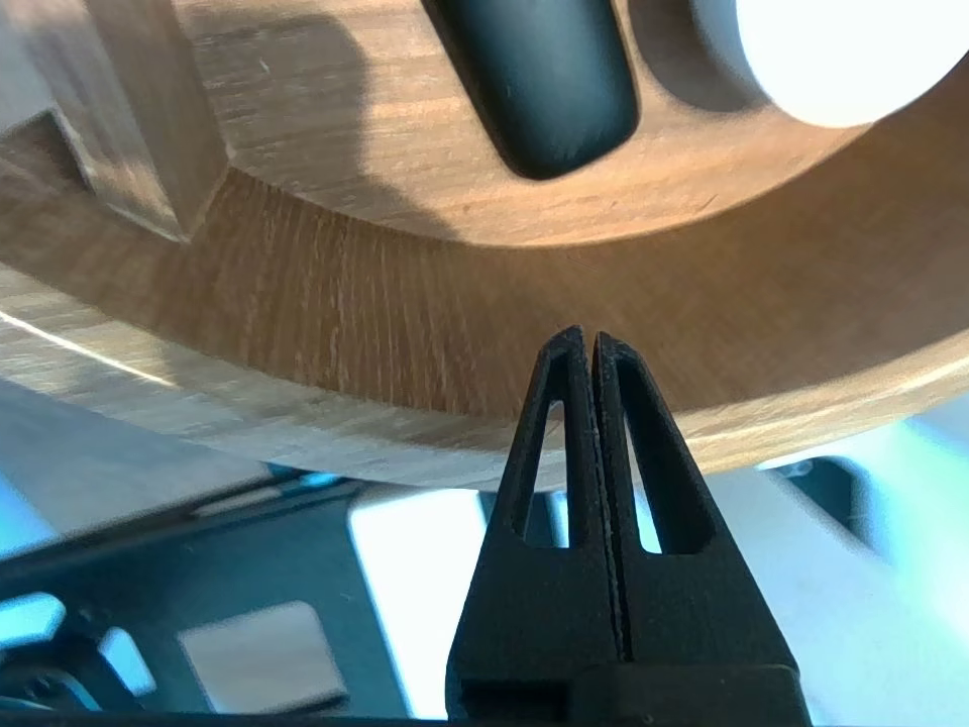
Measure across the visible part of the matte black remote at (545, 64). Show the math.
Physical size ~ 4.7 cm
Opposite edges: (471, 97), (619, 32)
Size in the image = sqrt((619 - 471)**2 + (97 - 32)**2) = 162 px
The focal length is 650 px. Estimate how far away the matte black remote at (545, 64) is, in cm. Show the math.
Distance = focal length * physical size / size in the image = 650 * 4.7 / 162 = 18.9 cm
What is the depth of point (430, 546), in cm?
26.5
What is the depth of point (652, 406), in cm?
11.0
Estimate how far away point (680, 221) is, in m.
0.236
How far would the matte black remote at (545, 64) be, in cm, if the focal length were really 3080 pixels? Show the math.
Distance = focal length * physical size / size in the image = 3080 * 4.7 / 162 = 89.4 cm
